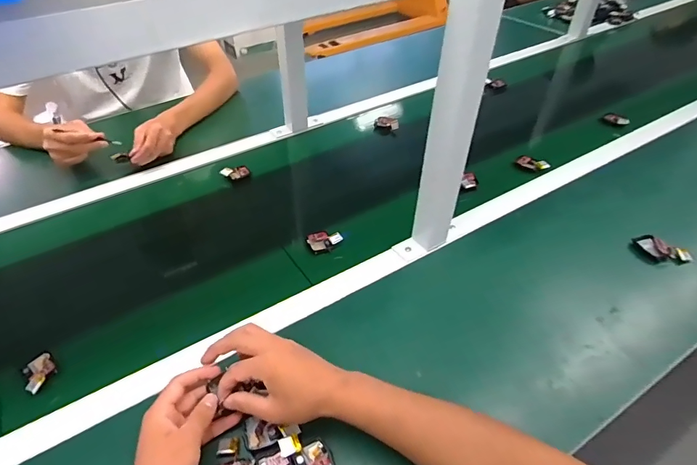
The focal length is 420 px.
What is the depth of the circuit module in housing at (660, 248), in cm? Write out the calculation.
Edges: (632, 238), (690, 262)
Actual size ≈ 9.3 cm
Size in the image = sqrt((690 - 632)^2 + (262 - 238)^2) = 63 px
Distance from the camera = focal length * actual size / size in the image = 420 * 9.3 / 63 = 62.0 cm
